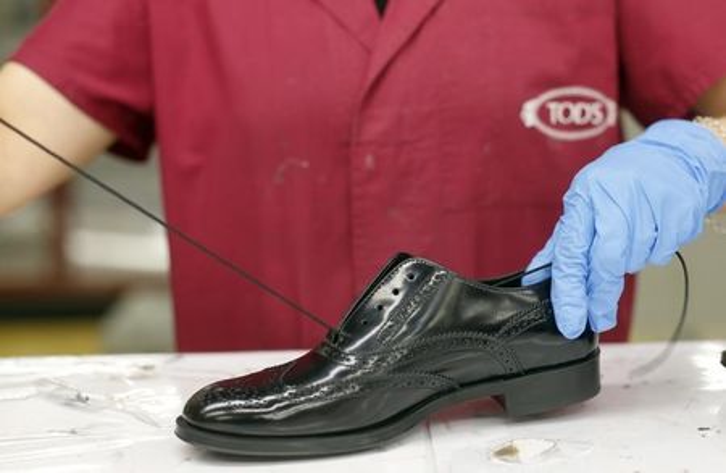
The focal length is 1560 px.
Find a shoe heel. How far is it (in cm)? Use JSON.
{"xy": [552, 388], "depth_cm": 103.5}
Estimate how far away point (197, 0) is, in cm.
125.0
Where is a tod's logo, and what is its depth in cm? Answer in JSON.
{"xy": [570, 113], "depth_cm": 124.8}
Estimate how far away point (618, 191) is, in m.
1.032
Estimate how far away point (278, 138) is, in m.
1.238
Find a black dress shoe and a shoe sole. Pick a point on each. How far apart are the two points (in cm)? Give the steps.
Black dress shoe: pixel (402, 368), depth ≈ 100.7 cm
Shoe sole: pixel (379, 435), depth ≈ 99.1 cm
Offset in the image plane ≈ 4.3 cm
Depth offset = 100.7 − 99.1 = 1.6 cm
Distance = √(offset in the image plane² + depth offset²) = √(4.3² + 1.6²) = 4.6 cm
